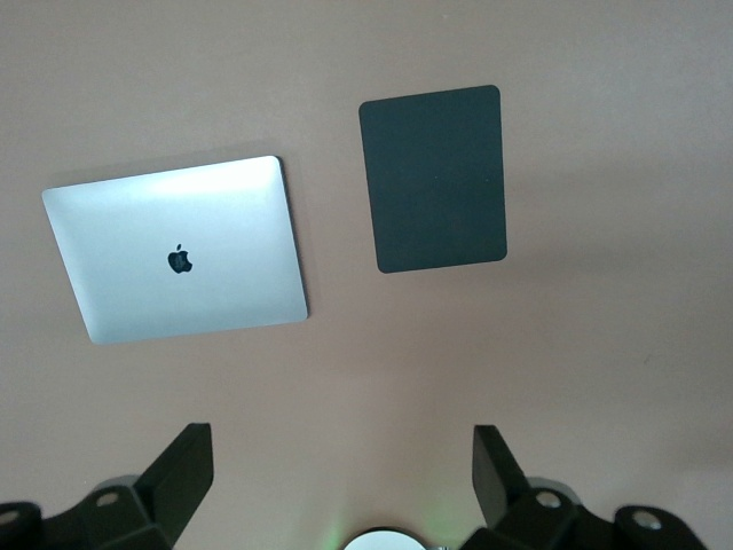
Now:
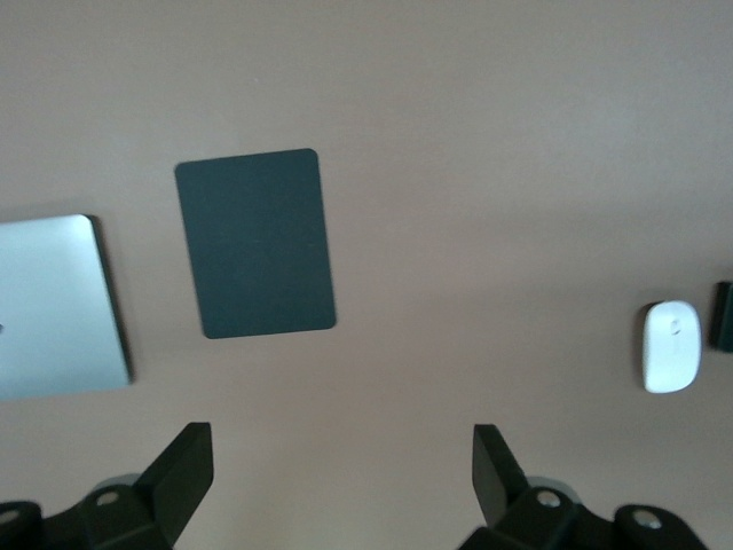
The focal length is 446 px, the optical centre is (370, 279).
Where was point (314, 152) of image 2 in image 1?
[496, 89]
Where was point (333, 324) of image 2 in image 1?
[503, 256]
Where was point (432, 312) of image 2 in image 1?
[596, 243]
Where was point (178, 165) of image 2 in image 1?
[362, 104]
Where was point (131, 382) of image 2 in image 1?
[308, 315]
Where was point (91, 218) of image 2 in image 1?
[279, 158]
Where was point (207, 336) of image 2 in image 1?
[381, 270]
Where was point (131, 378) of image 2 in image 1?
[308, 312]
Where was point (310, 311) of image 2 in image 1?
[482, 244]
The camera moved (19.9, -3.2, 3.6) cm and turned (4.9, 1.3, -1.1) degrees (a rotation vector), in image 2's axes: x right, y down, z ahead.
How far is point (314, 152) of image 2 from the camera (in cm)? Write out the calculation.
In image 1: (496, 89)
Lens distortion: small
With the camera's turn undone = (496, 89) rotated by (-4.9, -1.3, 1.1) degrees = (484, 136)
Parallax in x = 484 - 314 = 170 px
Pixels from centre = 484 - 370 = 114 px
Depth = (focal length × move right - pixels from centre × move ahead) / parallax = (446 × 19.9 - 114 × 3.6) / 170 = (8875.4 - 410.4) / 170 = 8465 / 170 = 49.8 cm
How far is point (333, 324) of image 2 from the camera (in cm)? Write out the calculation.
In image 1: (503, 256)
Lens distortion: small
With the camera's turn undone = (503, 256) rotated by (-4.9, -1.3, 1.1) degrees = (492, 297)
Parallax in x = 492 - 333 = 159 px
Pixels from centre = 492 - 370 = 122 px
Depth = (focal length × move right - pixels from centre × move ahead) / parallax = (446 × 19.9 - 122 × 3.6) / 159 = (8875.4 - 439.2) / 159 = 8436.2 / 159 = 53.1 cm
